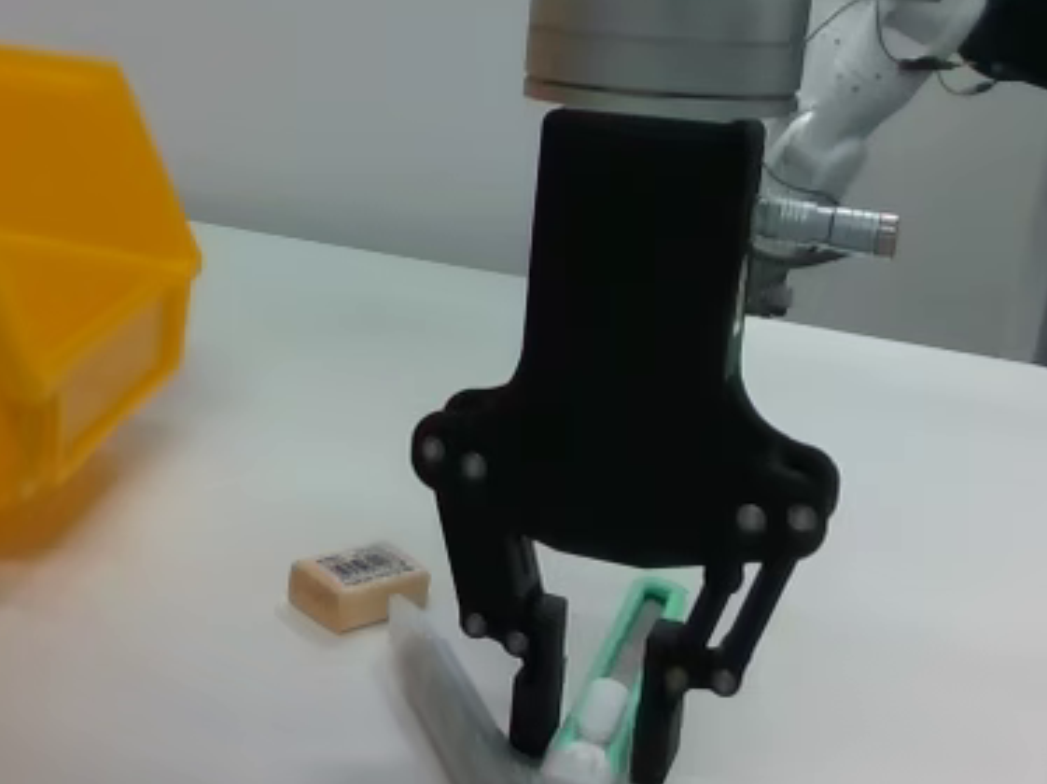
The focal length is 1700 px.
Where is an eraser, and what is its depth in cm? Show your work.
Pixel: (359, 581)
Edges: (289, 603), (429, 574)
Span in the image = √((429 - 289)² + (603 - 574)²) = 143 px
Physical span ≈ 3.9 cm
Distance from the camera = focal length × physical span / span in the image = 1700 × 3.9 / 143 = 46.4 cm
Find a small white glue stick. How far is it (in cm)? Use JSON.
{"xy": [586, 771], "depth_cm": 37.4}
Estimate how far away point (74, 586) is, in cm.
46.0
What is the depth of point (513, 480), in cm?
34.0
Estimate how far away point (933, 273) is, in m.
2.522
